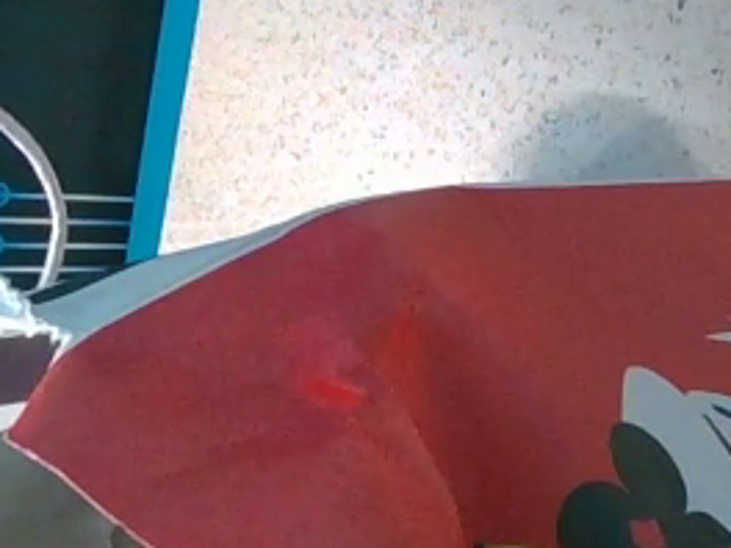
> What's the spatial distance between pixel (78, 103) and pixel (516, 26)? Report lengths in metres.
Looks like 0.416 meters.
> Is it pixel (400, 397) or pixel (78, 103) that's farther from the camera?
Pixel (78, 103) is more distant.
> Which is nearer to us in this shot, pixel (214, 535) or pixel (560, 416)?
Looks like pixel (214, 535).
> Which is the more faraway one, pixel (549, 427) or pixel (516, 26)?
Pixel (516, 26) is farther.
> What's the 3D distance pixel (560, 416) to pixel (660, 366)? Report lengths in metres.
Estimated: 0.018 meters.
